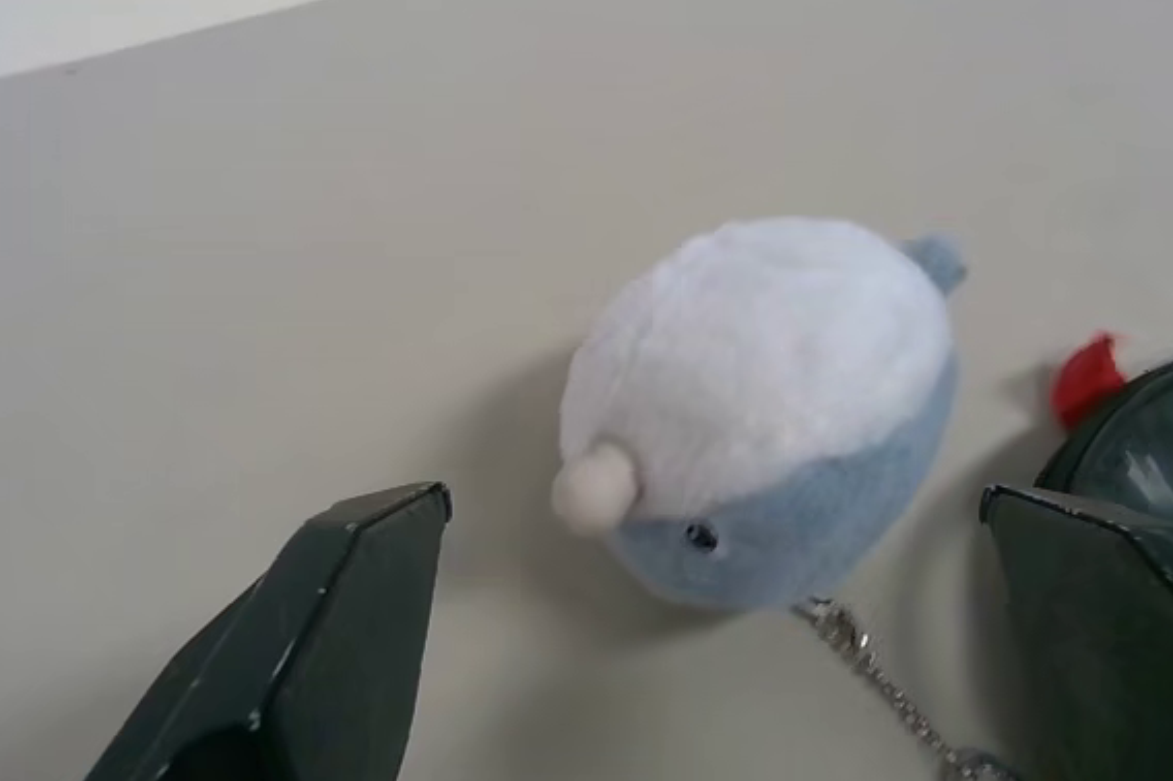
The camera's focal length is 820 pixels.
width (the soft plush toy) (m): 0.065
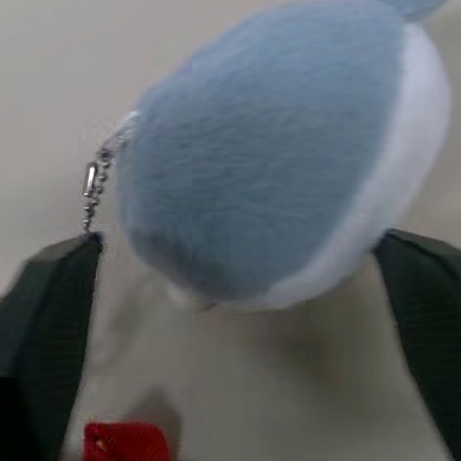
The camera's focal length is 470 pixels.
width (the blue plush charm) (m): 0.056
